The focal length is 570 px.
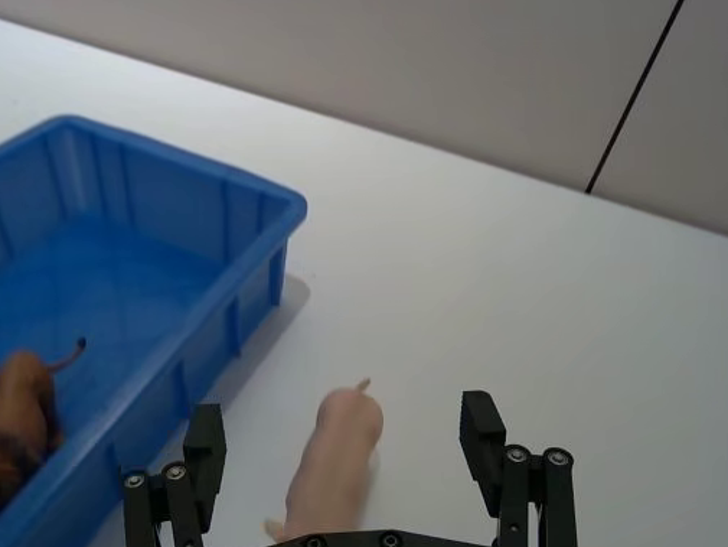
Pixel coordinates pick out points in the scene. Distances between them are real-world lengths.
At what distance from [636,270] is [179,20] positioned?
478 millimetres

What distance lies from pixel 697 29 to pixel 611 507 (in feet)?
1.124

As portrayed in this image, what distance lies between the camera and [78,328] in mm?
309

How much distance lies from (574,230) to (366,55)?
0.238 meters

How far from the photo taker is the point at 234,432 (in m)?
0.282

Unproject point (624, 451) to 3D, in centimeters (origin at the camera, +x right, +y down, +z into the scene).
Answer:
(13.9, 9.5, 31.3)

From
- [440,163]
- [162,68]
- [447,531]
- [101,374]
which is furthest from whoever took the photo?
[162,68]

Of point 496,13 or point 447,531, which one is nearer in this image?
point 447,531

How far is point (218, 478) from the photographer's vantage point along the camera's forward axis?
153 millimetres

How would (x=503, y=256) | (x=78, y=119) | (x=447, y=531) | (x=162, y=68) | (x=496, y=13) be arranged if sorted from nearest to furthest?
(x=447, y=531), (x=78, y=119), (x=503, y=256), (x=496, y=13), (x=162, y=68)

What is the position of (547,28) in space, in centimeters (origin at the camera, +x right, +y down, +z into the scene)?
(14.4, -19.3, 45.4)

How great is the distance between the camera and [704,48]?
1.403 feet

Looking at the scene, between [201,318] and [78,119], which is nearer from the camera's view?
[201,318]

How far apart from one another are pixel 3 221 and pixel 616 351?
38.4cm

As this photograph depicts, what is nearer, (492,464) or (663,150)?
(492,464)

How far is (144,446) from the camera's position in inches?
9.65

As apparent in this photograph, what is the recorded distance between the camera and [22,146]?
0.318 metres

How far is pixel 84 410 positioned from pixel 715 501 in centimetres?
32.1

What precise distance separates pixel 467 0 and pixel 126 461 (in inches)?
16.50

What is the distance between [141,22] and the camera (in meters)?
0.570

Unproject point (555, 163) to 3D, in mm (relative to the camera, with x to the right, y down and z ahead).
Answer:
(170, -98, 517)

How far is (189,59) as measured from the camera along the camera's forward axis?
22.78 inches

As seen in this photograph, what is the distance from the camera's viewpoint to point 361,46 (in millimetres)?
512
